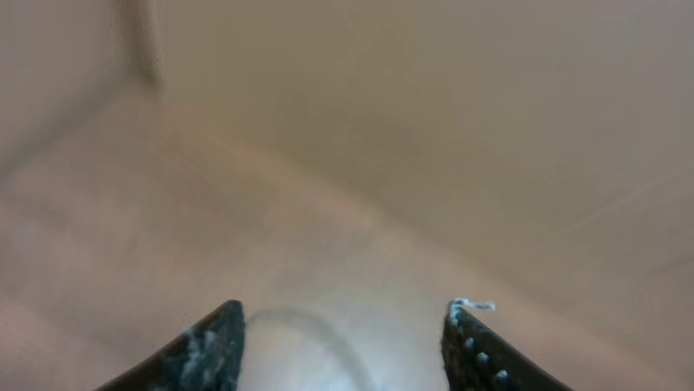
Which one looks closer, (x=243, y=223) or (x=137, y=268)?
(x=137, y=268)

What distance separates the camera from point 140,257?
19.14 inches

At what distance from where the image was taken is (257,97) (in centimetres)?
51.5

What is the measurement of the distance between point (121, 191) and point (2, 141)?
16.5 cm

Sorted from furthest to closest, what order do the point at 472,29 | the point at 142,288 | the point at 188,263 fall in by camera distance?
the point at 188,263
the point at 142,288
the point at 472,29

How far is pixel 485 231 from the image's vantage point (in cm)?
52.9

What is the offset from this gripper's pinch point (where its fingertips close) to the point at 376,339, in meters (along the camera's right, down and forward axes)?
(0.041, 0.172, 0.413)

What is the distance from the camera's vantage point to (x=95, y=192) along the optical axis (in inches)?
20.34

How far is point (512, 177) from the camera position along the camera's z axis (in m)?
0.45

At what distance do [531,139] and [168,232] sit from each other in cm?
50.2

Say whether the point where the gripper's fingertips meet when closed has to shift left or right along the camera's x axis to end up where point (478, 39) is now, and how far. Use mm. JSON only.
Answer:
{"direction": "right", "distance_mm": 130}

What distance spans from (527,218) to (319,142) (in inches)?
12.40

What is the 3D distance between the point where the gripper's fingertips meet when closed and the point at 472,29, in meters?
0.34

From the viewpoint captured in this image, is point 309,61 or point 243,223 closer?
point 309,61

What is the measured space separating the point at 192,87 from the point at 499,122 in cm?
45.4

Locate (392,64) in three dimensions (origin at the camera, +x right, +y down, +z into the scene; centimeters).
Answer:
(4.9, -15.1, 40.3)

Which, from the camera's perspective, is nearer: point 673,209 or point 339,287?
point 673,209

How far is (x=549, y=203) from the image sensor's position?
44.8 centimetres

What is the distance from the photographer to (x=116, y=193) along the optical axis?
0.52m

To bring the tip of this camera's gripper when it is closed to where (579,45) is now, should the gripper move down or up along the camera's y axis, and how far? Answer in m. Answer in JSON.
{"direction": "up", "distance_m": 0.172}

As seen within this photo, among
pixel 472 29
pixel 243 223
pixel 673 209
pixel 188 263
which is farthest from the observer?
pixel 243 223

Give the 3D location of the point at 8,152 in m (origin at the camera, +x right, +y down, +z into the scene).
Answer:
(-0.489, -0.063, 0.501)

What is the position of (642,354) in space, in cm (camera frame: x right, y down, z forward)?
(45.6, 24.5, 54.2)

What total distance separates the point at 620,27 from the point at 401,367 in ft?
1.51

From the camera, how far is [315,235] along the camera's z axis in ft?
1.88

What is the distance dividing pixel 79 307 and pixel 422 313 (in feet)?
1.53

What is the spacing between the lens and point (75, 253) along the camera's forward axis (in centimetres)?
46.6
